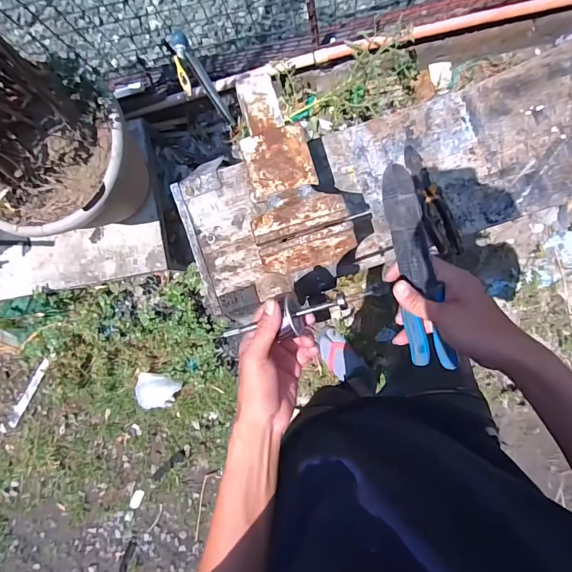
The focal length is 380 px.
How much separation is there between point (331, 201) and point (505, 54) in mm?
1146

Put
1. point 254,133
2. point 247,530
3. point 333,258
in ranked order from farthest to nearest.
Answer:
point 254,133 → point 333,258 → point 247,530

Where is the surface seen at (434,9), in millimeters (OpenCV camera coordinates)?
(438, -815, 1124)

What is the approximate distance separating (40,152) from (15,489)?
141.1cm

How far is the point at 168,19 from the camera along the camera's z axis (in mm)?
1592

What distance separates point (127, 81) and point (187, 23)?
55.6 cm

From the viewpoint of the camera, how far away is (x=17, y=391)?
1526 millimetres

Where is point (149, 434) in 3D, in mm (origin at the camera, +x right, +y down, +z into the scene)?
(-518, 565, 1445)

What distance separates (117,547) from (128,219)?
4.136ft

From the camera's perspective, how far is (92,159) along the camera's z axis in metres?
0.887

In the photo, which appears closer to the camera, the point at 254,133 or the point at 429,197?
the point at 254,133

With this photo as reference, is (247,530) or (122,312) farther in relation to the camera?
(122,312)

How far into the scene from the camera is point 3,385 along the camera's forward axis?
1537mm

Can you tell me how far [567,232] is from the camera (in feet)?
4.182

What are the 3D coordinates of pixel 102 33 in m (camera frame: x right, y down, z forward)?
(-0.779, -1.071, 1.614)

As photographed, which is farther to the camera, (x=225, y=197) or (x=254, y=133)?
(x=225, y=197)

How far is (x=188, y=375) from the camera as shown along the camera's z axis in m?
1.375

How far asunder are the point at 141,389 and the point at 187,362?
187 millimetres

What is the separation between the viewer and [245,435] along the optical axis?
0.404 m

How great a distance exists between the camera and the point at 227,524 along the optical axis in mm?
387

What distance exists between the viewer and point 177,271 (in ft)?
4.546

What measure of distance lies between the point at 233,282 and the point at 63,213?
0.467 metres

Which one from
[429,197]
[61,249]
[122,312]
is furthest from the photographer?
[122,312]
